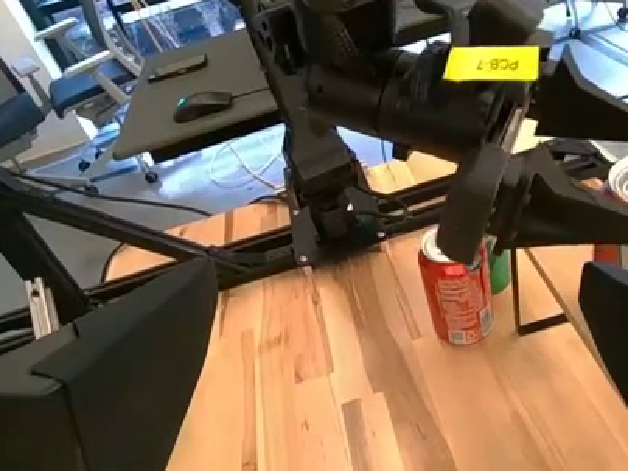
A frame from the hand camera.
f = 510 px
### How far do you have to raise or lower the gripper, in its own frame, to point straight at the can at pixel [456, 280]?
down 184 mm

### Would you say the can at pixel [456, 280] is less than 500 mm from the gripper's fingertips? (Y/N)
Y

